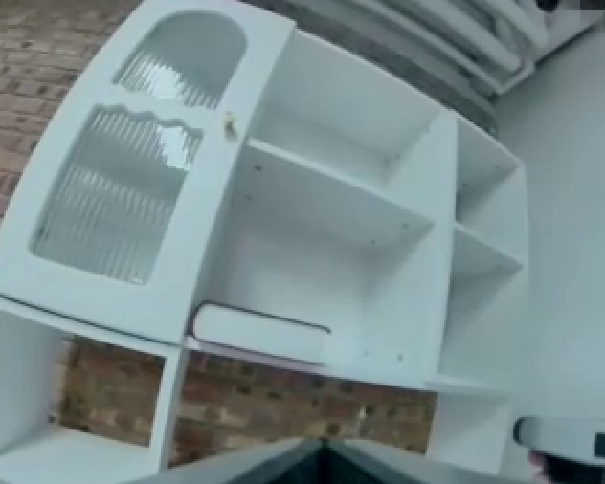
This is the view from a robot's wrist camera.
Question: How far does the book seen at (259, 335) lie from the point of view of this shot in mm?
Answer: 343 mm

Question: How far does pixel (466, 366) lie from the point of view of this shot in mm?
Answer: 642 mm

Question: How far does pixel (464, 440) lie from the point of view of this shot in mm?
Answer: 555 mm

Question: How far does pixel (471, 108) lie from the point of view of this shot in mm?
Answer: 1260 mm

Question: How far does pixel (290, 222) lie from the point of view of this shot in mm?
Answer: 708 mm

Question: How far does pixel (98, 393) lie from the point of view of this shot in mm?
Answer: 521 mm

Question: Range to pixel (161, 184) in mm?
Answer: 393 mm

